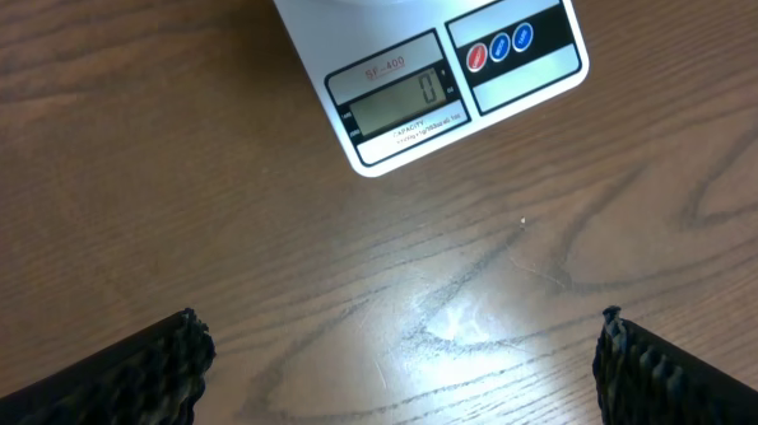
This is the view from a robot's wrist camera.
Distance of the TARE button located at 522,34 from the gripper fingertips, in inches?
7.8
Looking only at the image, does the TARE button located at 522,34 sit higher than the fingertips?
yes
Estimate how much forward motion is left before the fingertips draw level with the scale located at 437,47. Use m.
0.170
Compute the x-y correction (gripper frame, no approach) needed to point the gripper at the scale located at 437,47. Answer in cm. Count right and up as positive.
(1.7, 4.6)
